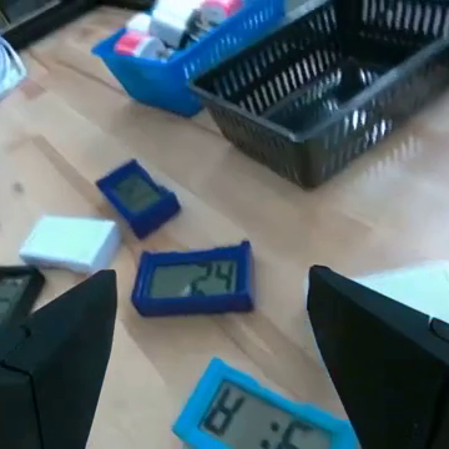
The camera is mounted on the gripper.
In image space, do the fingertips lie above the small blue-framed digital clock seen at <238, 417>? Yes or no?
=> Yes.
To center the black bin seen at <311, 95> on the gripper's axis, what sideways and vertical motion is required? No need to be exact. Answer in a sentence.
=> Aligning the claw with the black bin seen at <311, 95> in the gripper's frame takes 0.09 meters right and 0.04 meters up.
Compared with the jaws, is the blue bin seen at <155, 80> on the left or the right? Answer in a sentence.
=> I'd say left.
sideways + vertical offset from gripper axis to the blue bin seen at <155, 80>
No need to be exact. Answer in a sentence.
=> In the gripper's frame, pointing the fingers straight at the blue bin seen at <155, 80> calls for a shift of 0.03 meters left and 0.05 meters up.
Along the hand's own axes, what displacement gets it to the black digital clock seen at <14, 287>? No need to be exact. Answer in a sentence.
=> The hand-frame displacement from the fingertips to the black digital clock seen at <14, 287> is 0.11 meters left, 0.07 meters down and 0.13 meters forward.
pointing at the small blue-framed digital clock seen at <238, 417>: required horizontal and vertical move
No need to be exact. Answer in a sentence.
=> 0.01 meters right and 0.07 meters down should do it.
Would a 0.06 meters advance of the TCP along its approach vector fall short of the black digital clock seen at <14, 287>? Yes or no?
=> Yes.
